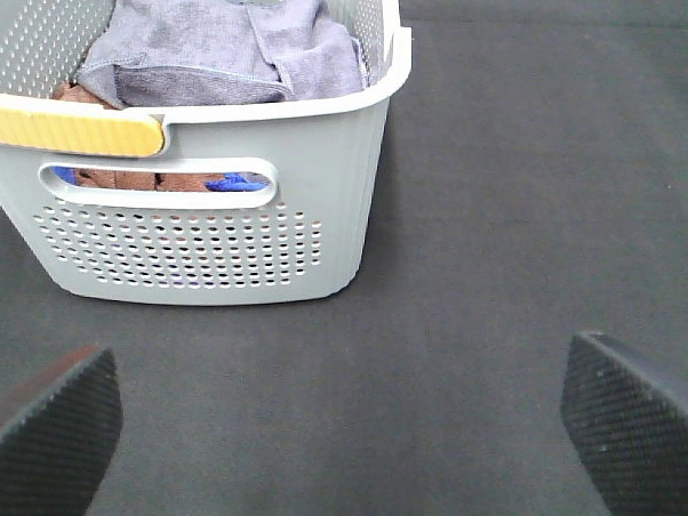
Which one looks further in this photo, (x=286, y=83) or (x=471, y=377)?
(x=286, y=83)

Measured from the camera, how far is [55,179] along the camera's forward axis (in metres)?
0.30

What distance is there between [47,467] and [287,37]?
0.47 m

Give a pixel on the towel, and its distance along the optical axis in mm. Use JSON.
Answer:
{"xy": [220, 45], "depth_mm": 504}

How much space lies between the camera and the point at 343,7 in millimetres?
557

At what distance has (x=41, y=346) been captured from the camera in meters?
0.39

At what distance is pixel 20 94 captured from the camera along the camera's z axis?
39.4 cm

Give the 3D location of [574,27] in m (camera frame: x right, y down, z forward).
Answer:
(0.271, -0.272, 0.661)

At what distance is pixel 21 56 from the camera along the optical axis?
15.56 inches

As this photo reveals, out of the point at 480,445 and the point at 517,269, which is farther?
the point at 517,269

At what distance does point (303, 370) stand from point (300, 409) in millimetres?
27

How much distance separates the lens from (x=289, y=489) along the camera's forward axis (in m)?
0.34

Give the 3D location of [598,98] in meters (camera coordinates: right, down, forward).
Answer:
(0.261, -0.164, 0.580)

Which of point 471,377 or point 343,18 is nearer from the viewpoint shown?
point 471,377

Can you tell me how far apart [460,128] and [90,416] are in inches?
19.39

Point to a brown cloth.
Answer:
[113, 178]

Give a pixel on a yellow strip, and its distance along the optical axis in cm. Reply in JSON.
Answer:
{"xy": [68, 128], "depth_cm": 25.5}

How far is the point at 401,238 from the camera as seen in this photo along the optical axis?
463 millimetres

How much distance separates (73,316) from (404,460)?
0.820 ft

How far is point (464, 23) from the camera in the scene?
657mm
